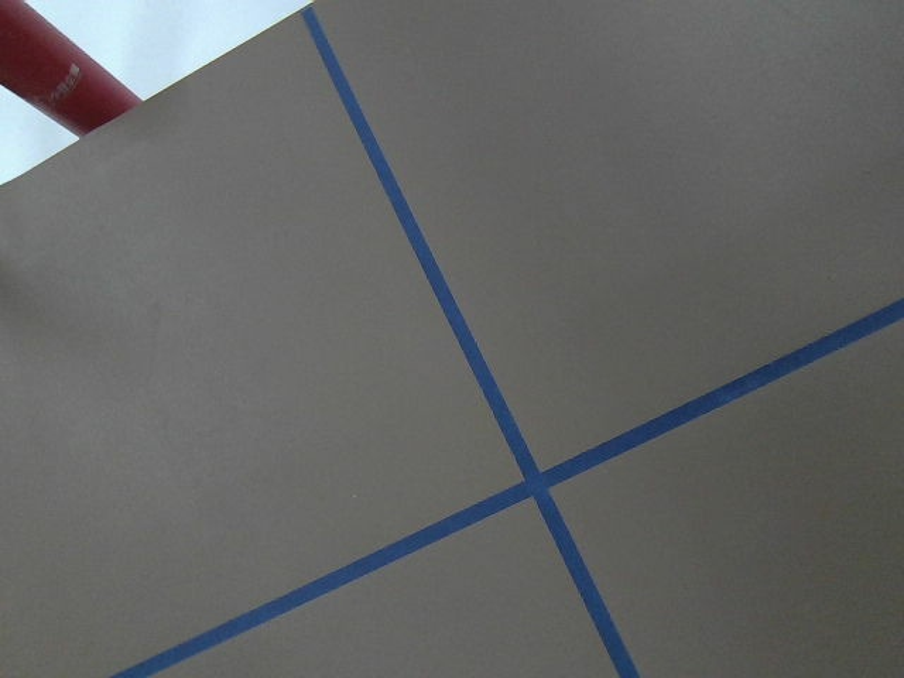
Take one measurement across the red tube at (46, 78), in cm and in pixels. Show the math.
Real size ≈ 6.1 cm
Endpoints: (27, 102), (75, 45)
Apparent size = √((75 − 27)² + (102 − 45)²) = 75 px
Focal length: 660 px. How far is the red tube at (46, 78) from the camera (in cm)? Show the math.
Depth = focal length × real size ÷ apparent size = 660 × 6.1 ÷ 75 = 53.7 cm
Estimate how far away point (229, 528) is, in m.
0.426
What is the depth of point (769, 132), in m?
0.404
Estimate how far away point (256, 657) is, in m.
0.404
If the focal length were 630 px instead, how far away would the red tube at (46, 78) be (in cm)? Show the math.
Depth = focal length × real size ÷ apparent size = 630 × 6.1 ÷ 75 = 51.2 cm
